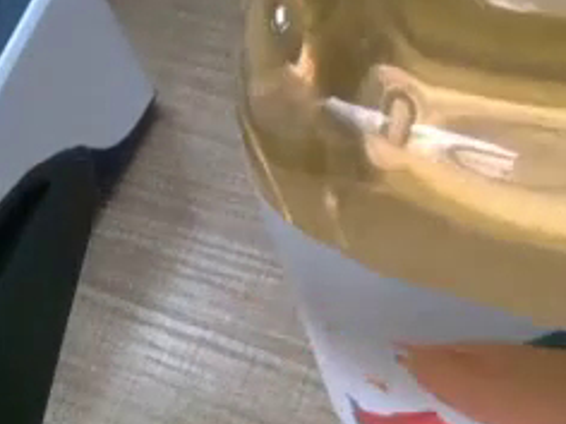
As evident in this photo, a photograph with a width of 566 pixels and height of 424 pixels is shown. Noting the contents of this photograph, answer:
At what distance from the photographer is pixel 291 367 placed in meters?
0.195

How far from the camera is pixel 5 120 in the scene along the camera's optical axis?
17.3 centimetres

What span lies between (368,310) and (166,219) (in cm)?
13.9

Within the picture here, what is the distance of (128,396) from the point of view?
0.649 ft

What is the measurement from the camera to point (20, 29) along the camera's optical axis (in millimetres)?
171

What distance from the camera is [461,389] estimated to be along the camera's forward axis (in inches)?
3.79

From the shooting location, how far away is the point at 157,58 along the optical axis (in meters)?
0.243

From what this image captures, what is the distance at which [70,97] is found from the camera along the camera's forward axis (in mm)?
192

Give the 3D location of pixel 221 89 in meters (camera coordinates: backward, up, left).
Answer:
(-0.237, 0.037, 0.018)

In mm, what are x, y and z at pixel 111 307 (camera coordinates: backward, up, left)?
(-209, -25, 45)

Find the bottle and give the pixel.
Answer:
(557,137)

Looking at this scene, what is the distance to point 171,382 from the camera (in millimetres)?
198
